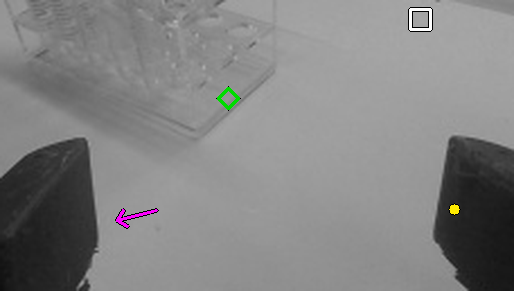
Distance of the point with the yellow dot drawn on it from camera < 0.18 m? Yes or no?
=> Yes.
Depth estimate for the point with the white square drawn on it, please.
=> About 0.364 m.
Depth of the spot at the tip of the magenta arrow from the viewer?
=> About 0.230 m.
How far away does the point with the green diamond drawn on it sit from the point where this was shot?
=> About 0.290 m.
